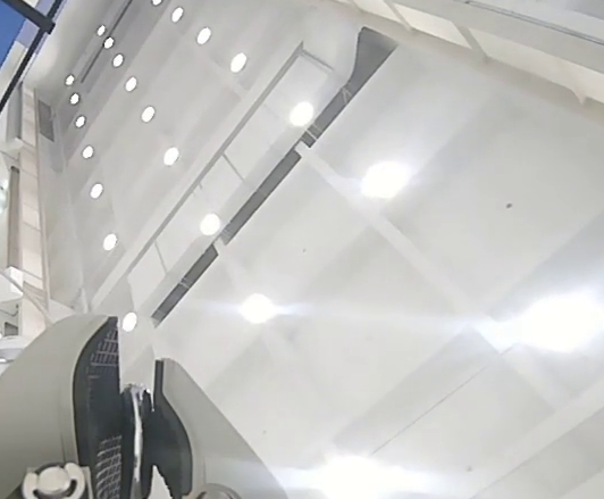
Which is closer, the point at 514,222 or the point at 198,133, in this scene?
the point at 514,222

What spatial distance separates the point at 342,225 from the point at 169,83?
666.0 centimetres

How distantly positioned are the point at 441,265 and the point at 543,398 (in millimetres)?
2082

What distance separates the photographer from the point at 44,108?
14.961 metres

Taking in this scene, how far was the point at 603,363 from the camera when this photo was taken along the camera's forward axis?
20.505 feet

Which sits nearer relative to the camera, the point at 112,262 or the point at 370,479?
the point at 370,479

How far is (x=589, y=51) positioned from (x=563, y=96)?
2.707 ft

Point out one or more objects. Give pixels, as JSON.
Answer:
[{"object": "lock", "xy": [129, 468]}]

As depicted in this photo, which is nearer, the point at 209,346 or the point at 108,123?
the point at 209,346

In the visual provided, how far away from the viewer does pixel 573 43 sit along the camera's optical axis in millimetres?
6890

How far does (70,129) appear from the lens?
1459.6 cm

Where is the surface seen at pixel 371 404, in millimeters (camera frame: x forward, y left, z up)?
(7272, -930, -1979)

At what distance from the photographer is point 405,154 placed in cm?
884.0

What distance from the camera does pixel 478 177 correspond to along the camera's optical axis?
802.2 cm

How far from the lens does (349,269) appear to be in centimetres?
843.0

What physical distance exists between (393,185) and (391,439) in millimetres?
3648

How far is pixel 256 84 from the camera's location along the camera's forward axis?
37.252ft

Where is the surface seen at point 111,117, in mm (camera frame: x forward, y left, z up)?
(13847, 4679, 3367)
